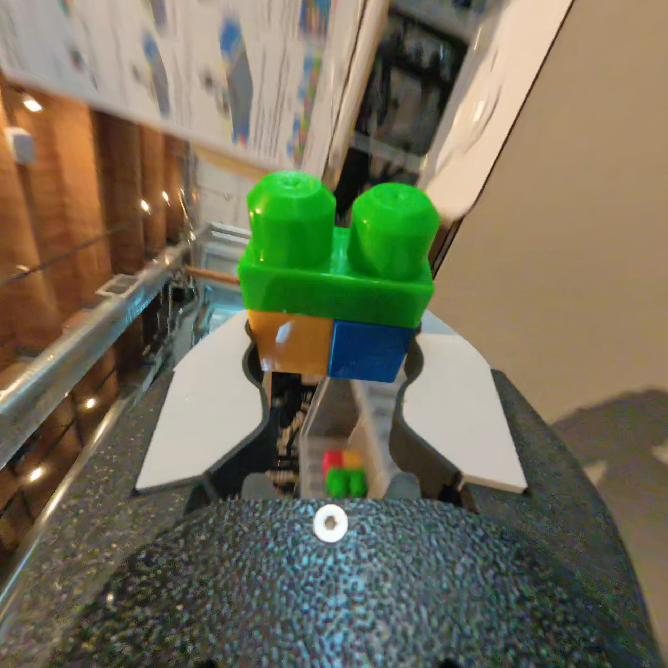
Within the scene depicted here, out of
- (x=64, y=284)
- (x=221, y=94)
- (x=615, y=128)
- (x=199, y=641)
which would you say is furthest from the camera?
(x=64, y=284)

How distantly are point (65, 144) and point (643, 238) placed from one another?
16.665ft

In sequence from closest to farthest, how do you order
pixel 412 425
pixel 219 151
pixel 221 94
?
pixel 412 425, pixel 221 94, pixel 219 151

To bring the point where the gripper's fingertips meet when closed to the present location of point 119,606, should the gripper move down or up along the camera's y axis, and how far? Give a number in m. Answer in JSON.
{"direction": "down", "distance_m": 0.050}

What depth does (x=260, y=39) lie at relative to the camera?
13.51 inches

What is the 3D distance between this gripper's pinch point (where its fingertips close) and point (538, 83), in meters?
0.344

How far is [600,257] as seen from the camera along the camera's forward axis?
206 mm

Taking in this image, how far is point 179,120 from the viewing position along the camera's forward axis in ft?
1.310

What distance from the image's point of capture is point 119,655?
0.119 ft

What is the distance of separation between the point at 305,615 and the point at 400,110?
3.197 meters

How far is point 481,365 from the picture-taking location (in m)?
0.090

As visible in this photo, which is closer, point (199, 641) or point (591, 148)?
point (199, 641)

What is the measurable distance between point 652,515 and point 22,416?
3.501 meters

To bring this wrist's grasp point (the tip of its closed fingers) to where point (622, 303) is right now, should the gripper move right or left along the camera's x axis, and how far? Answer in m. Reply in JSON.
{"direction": "right", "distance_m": 0.196}

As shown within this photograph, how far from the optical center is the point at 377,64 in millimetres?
1382

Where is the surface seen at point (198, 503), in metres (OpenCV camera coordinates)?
(-0.028, 0.035, 0.059)

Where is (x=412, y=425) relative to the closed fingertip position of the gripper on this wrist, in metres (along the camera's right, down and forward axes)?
(0.020, 0.034, -0.072)

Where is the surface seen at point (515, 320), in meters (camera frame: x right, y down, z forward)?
(0.171, -0.013, 0.264)

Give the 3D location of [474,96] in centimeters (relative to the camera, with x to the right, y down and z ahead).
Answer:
(17.9, -30.2, 35.6)

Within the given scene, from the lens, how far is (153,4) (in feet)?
1.097

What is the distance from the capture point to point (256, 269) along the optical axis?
8.8 centimetres

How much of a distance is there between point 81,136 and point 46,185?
705 millimetres

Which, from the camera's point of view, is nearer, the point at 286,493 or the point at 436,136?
the point at 436,136

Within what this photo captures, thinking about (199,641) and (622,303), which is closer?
(199,641)

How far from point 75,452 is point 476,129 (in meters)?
5.899

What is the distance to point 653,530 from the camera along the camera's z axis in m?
0.159

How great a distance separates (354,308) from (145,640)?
0.275ft
